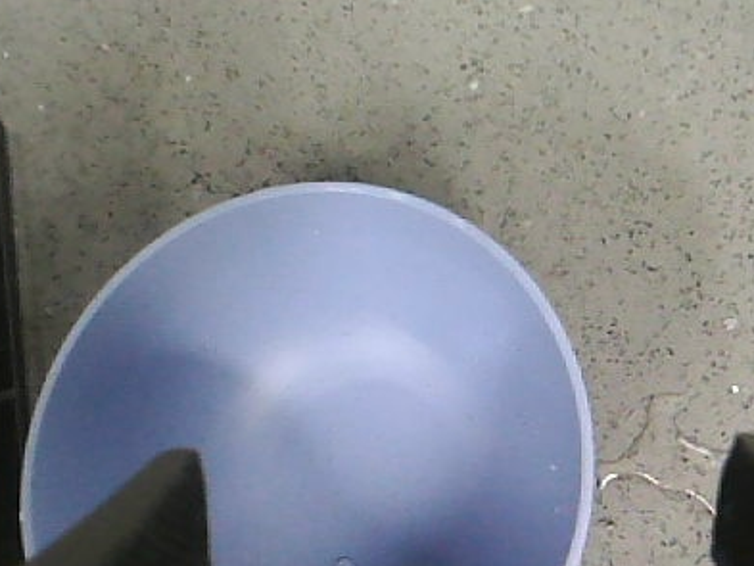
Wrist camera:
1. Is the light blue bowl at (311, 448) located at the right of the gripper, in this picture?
No
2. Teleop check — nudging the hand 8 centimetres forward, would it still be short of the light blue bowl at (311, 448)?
Yes
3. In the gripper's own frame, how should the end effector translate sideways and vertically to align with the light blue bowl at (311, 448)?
Left by 5.0 centimetres, then down by 9.8 centimetres
